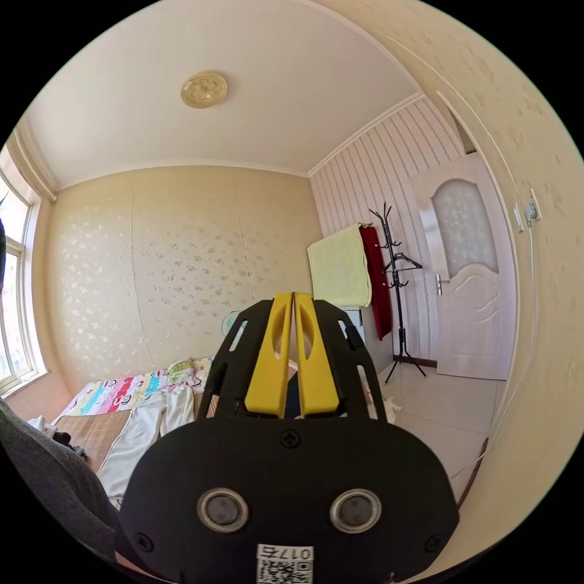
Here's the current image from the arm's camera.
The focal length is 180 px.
<question>is point (322,218) more distant from the lens than point (435,334)
Write 1 for yes and 0 for no.</question>
<answer>1</answer>
<question>Distance of point (415,256) from the lens?</question>
<answer>around 178 cm</answer>
<question>Tell me how far into the scene point (360,207) sits, measured from the camera.</question>
<answer>around 226 cm</answer>
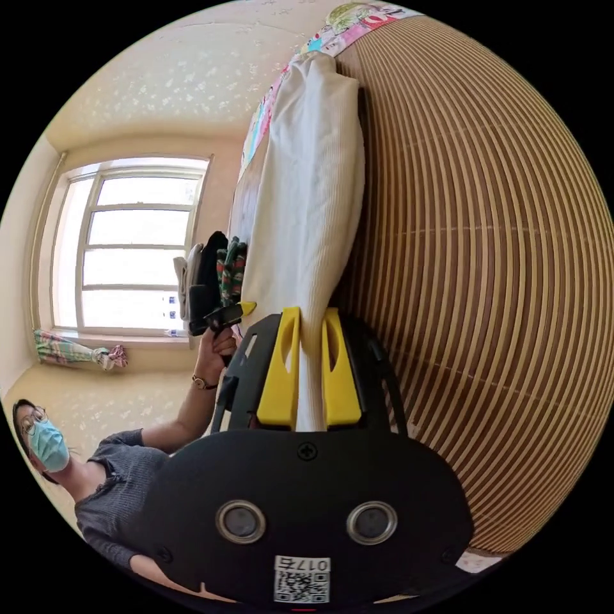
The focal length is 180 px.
<question>is point (378,210) more distant from the lens than point (441,177)
Write 1 for yes and 0 for no.</question>
<answer>1</answer>
<question>Distance of point (410,178) from the lens?</question>
<answer>around 9 cm</answer>
<question>Tell me how far into the scene point (187,241) sits, measured from the camera.</question>
<answer>around 151 cm</answer>
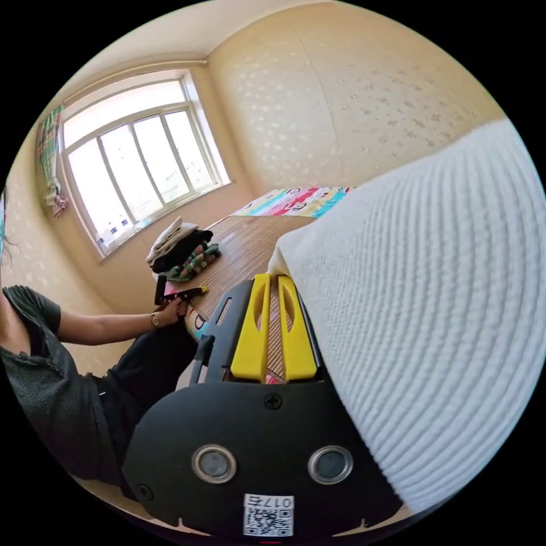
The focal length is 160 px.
<question>Distance of point (177,313) from the lens?</question>
<answer>around 56 cm</answer>
<question>Tell me how far into the scene point (307,183) sits, measured from the camera.</question>
<answer>around 158 cm</answer>
